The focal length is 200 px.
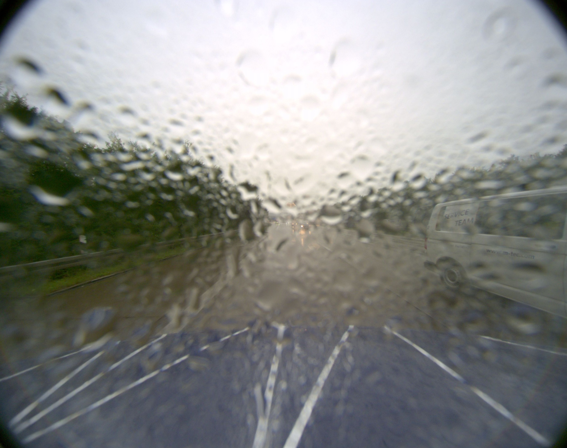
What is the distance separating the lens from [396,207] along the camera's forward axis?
68867 mm

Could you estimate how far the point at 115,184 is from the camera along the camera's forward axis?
11216mm

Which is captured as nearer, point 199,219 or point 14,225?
point 14,225

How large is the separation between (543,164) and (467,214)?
44.8m

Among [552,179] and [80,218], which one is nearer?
[80,218]

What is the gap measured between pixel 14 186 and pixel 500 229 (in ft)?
46.0

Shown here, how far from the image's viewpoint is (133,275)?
6.88m

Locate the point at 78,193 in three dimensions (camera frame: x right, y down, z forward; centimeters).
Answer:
(-956, -154, 925)

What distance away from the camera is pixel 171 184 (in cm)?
1675

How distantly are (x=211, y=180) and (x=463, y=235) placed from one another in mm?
25120

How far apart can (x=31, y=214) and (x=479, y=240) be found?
1344cm

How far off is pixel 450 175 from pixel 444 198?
241 inches

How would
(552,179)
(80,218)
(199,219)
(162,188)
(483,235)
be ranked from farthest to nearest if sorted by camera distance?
(552,179)
(199,219)
(162,188)
(80,218)
(483,235)

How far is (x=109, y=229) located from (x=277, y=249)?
969cm

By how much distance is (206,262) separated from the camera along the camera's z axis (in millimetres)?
8594

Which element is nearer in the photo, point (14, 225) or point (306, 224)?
point (14, 225)

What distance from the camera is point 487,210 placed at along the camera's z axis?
134 inches

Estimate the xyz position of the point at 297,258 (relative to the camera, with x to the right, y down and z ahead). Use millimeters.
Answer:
(609, 1484, 9209)

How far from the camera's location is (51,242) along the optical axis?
812 cm

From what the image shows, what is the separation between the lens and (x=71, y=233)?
875 centimetres

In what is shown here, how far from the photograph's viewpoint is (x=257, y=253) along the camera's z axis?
10622 mm

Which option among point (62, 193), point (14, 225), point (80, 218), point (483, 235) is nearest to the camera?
point (483, 235)

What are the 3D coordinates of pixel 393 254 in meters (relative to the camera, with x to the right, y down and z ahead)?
(3.34, 0.88, 6.08)
